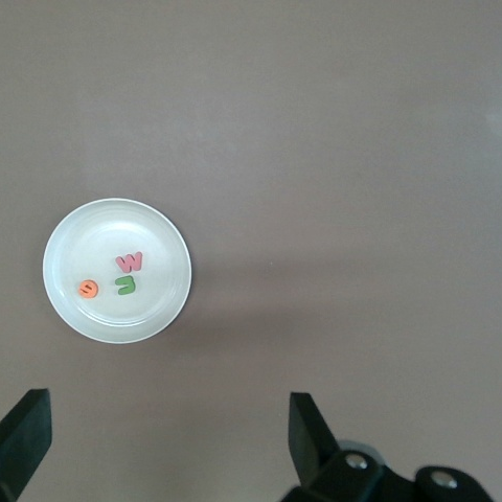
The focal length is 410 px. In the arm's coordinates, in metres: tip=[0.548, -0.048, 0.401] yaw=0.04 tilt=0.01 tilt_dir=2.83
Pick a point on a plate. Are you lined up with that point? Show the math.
Plate: at (117, 258)
Where the gripper would land: (191, 263)
Gap right in the image ≈ -0.101 m
Gap up in the image ≈ 0.008 m
Image right, in the arm's axes = (cos(yaw), sin(yaw)) = (cos(0.04), sin(0.04)) = (0.999, 0.040)
Image up, in the arm's axes = (-sin(yaw), cos(yaw)) = (-0.040, 0.999)
Move = gap right × image right + gap up × image up = -0.101 × (0.999, 0.040) + 0.008 × (-0.040, 0.999) = (-0.101, 0.004) m
Target = tip + move = (0.548, -0.048) + (-0.101, 0.004) = (0.447, -0.044) m
Distance to move = √((-0.101)² + 0.004²) = 0.101 m
Lined up (within 0.02 m)? 0.101 ≥ 0.02, so no
